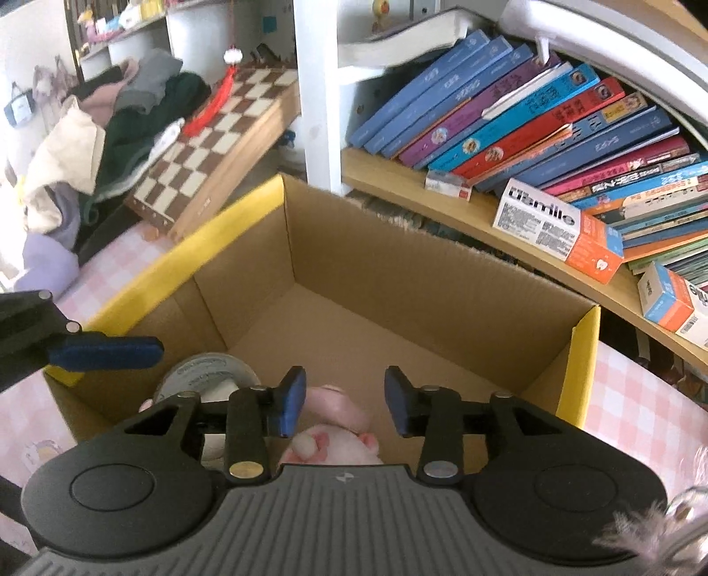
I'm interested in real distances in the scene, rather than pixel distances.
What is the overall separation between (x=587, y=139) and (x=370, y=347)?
0.30 m

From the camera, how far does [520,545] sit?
0.106ft

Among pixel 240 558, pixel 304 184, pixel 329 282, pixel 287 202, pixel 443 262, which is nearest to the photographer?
pixel 240 558

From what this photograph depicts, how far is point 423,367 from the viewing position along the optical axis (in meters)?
0.26

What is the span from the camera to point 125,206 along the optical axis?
15.23 inches

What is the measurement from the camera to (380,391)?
251 millimetres

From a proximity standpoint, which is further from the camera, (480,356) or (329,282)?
(329,282)

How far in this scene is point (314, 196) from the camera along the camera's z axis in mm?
231

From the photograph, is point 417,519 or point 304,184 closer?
point 417,519

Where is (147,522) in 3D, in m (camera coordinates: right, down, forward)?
(-0.030, 0.035, 0.035)

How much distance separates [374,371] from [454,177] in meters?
0.24

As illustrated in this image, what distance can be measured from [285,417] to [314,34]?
0.34m

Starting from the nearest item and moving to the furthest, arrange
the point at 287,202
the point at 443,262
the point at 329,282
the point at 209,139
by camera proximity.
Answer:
the point at 443,262 < the point at 287,202 < the point at 329,282 < the point at 209,139

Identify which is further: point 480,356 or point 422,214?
point 422,214

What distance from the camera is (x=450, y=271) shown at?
7.85 inches

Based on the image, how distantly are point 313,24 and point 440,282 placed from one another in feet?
0.91

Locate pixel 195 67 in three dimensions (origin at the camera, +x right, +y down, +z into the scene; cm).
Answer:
(-30.7, -47.0, 51.3)

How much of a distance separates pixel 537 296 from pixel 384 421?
0.14 meters

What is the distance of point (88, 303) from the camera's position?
0.31 metres

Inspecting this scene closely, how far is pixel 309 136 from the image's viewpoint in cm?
35.1

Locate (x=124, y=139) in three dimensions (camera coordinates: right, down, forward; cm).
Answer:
(-32.5, -23.0, 36.9)

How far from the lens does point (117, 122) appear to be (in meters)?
0.36

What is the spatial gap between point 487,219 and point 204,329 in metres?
0.30
